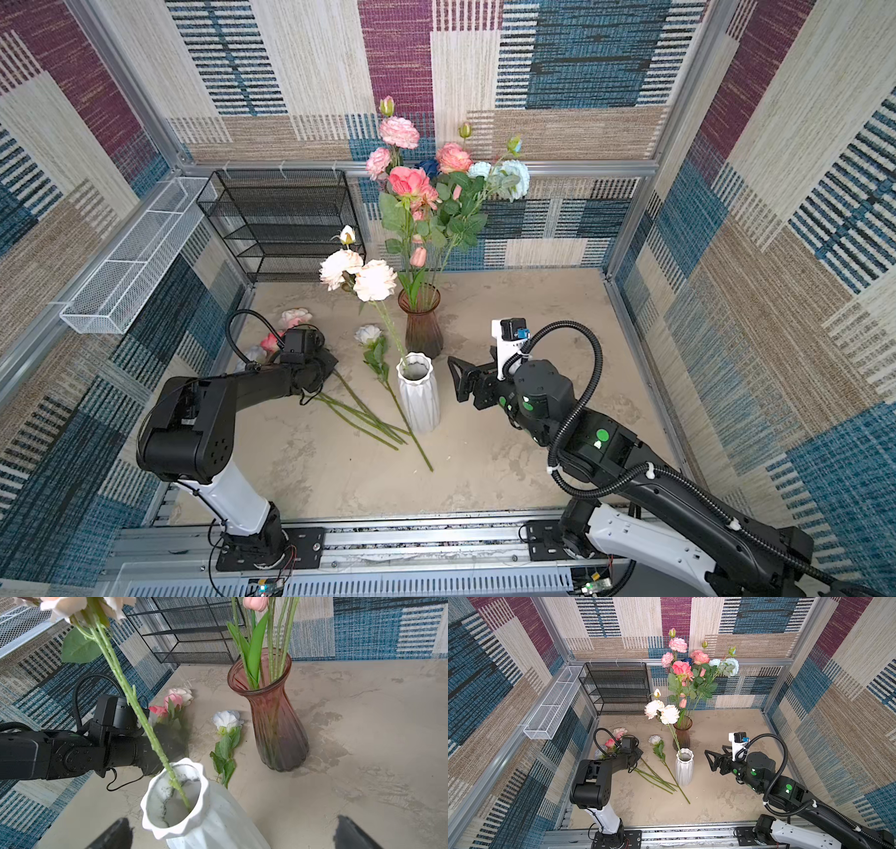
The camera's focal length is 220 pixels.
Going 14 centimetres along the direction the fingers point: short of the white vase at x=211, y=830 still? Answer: no
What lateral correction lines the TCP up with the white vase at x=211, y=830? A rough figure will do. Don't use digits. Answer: left: two centimetres
